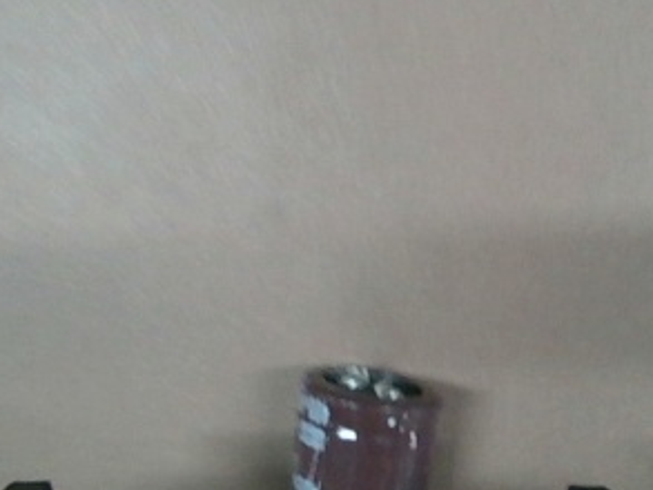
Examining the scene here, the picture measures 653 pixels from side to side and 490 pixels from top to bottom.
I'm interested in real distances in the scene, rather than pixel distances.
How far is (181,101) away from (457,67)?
0.209 ft

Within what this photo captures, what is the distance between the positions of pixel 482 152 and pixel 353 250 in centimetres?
3.7

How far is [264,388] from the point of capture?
0.202m

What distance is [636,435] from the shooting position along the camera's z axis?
0.627 ft

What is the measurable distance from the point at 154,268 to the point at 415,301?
6.1cm

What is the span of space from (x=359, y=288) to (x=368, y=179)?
2.5 cm

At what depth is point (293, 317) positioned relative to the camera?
0.657 ft

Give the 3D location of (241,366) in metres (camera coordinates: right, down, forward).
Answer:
(-0.019, 0.028, 0.203)

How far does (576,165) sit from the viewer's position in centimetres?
18.8

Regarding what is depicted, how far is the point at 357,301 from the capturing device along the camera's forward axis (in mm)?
198

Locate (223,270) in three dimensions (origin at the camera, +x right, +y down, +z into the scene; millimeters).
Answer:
(-24, 6, 202)

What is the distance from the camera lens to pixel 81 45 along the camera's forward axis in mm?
202

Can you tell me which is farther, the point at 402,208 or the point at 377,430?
the point at 402,208

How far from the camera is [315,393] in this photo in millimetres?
178

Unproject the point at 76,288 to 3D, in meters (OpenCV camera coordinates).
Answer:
(-0.059, 0.010, 0.207)

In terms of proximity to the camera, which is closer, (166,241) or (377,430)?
(377,430)

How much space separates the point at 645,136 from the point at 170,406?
124mm

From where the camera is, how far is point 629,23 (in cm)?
18.4

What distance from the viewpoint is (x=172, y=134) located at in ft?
0.659

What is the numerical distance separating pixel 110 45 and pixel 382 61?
0.064 metres
